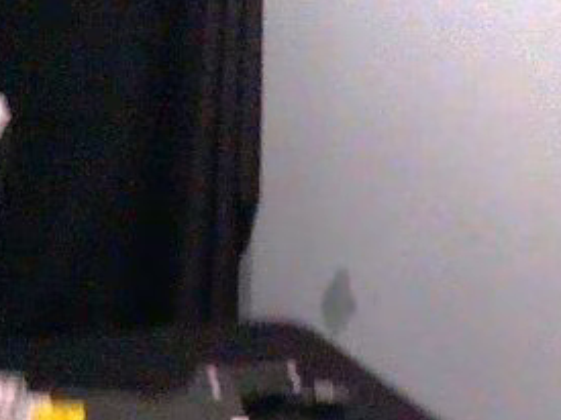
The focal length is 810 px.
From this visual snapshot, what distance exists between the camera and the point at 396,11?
0.72 m

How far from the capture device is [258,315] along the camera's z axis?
3.285ft

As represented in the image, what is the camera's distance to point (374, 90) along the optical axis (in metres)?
0.76

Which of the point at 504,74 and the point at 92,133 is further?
the point at 92,133

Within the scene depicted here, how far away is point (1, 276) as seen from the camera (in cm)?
95.8

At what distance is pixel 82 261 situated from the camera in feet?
3.25

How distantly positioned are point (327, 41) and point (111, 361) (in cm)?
37.8

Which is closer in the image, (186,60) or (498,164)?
(498,164)

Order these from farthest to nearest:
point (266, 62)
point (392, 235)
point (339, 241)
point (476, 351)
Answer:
point (266, 62) → point (339, 241) → point (392, 235) → point (476, 351)

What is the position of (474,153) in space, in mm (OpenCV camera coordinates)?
(154, -45, 633)

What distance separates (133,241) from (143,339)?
0.22m

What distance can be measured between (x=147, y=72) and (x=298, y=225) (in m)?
0.26

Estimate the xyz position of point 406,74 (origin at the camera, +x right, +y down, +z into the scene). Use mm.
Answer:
(112, -119, 714)

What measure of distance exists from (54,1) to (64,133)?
14.1 centimetres

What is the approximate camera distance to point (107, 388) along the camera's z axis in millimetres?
704

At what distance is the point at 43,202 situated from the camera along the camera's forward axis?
0.96 meters

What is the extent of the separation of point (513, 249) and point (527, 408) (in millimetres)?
122

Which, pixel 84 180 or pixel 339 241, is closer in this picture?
pixel 339 241

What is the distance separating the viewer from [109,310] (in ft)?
3.32

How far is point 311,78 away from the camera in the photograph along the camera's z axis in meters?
0.86

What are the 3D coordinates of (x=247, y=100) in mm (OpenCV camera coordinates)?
(-35, -125, 962)

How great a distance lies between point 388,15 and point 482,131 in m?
0.17

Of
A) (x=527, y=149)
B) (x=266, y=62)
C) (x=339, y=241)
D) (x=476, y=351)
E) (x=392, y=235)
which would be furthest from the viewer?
(x=266, y=62)
